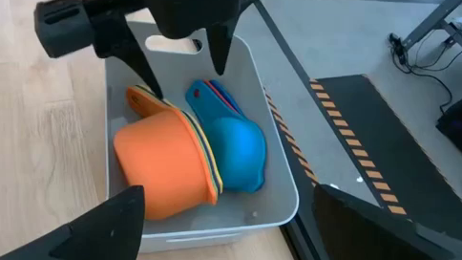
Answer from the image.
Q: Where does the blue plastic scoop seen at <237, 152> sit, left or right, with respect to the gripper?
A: Right
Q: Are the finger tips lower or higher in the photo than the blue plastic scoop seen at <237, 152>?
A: Lower
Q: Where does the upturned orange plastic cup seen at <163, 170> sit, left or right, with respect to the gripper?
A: Left
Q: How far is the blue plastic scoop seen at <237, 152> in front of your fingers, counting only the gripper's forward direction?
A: 0.147 m
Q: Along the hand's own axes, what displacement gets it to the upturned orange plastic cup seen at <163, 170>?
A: Left by 0.036 m, down by 0.044 m, forward by 0.114 m
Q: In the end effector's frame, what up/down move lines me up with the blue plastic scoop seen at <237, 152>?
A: Down by 0.042 m
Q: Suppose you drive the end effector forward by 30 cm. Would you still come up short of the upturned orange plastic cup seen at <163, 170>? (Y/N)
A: N
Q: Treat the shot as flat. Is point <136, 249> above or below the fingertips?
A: Below
